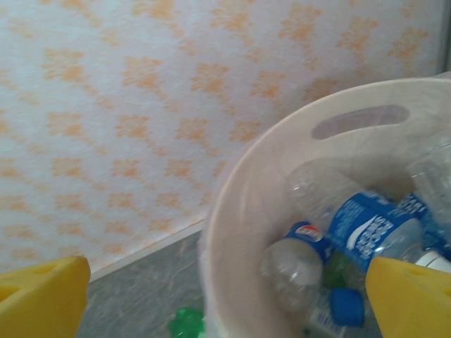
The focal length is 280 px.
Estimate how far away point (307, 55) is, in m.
0.403
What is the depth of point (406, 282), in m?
0.074
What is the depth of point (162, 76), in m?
0.381
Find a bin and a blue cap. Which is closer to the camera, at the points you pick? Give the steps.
Bin: at (362, 128), depth ≈ 28.1 cm
Blue cap: at (347, 301), depth ≈ 22.9 cm
Depths: 22.9 < 28.1
Closer: blue cap
